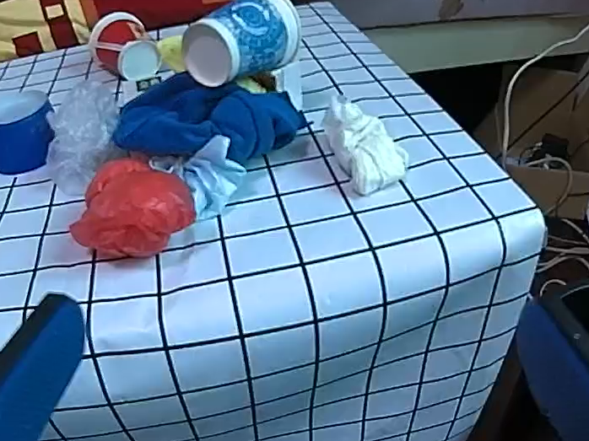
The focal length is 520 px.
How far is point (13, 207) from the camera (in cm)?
38.6
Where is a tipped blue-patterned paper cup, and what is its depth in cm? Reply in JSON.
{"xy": [244, 37], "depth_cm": 38.3}
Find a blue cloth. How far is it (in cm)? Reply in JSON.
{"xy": [218, 121], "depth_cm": 37.3}
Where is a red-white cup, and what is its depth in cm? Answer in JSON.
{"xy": [121, 45], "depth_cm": 55.0}
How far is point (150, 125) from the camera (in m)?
0.370
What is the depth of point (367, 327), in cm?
31.6
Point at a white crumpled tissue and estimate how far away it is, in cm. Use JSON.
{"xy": [366, 147], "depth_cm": 38.0}
